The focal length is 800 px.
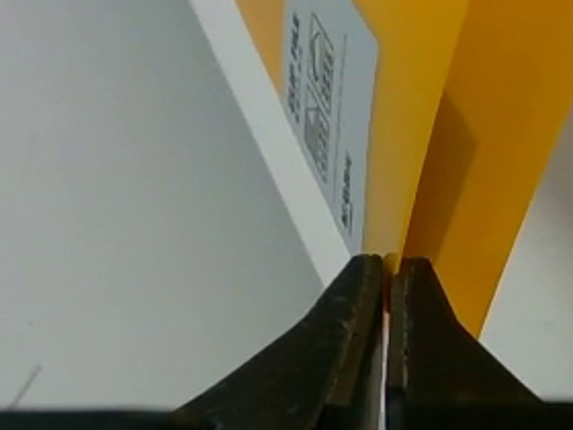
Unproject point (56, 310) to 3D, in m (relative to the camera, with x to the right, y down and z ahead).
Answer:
(-0.133, 0.055, 0.495)

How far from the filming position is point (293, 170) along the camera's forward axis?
0.415 m

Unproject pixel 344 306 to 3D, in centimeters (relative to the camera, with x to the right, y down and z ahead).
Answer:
(0.8, 1.3, 11.3)

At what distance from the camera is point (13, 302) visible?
0.494 m

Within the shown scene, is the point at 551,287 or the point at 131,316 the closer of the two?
the point at 551,287

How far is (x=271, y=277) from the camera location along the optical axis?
0.522m

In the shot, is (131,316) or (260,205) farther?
(260,205)

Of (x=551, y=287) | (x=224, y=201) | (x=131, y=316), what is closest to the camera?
(x=551, y=287)

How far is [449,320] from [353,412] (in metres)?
0.029

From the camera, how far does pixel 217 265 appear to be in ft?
1.707

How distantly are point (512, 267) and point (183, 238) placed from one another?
304 millimetres

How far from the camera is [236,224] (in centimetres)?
53.4

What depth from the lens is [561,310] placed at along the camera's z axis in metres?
0.236

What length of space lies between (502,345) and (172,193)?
0.308 m

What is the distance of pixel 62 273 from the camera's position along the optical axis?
504 millimetres

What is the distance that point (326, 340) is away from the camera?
0.325 ft

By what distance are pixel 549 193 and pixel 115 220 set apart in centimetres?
35.0

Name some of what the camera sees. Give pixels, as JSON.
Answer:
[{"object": "small white printed label", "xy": [330, 103]}]
